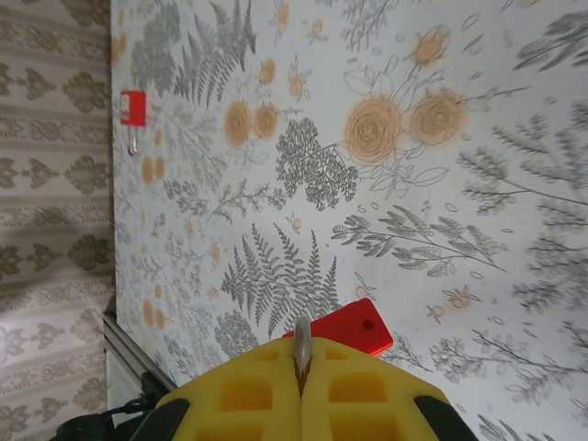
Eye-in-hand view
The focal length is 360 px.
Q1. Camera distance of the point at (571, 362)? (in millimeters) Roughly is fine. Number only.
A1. 156

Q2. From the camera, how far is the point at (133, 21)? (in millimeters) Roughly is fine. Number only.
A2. 488

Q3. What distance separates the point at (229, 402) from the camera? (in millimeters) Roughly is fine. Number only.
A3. 70

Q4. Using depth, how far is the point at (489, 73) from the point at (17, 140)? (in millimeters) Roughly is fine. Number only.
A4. 663

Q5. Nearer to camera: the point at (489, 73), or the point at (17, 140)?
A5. point at (489, 73)

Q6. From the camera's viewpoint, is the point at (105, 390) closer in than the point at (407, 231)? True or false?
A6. false

